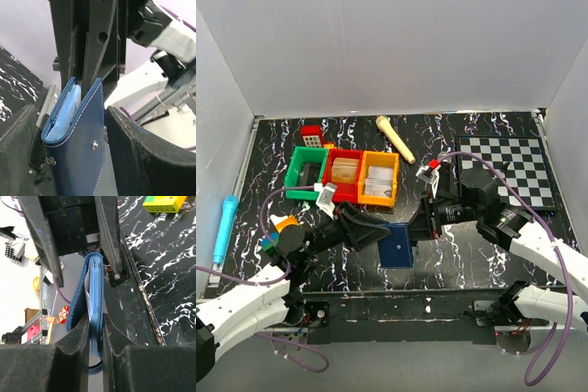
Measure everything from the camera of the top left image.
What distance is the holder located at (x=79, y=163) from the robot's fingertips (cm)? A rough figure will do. 3
